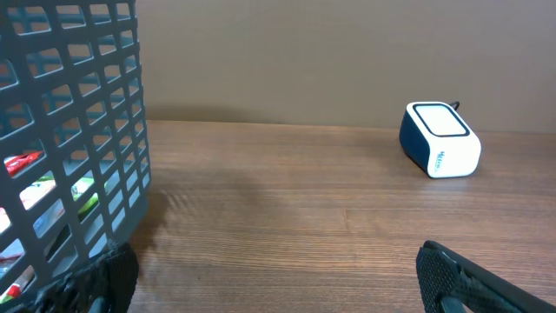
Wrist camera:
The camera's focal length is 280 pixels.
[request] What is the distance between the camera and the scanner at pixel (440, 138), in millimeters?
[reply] 436 mm
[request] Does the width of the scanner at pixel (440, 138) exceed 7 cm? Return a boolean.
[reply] true
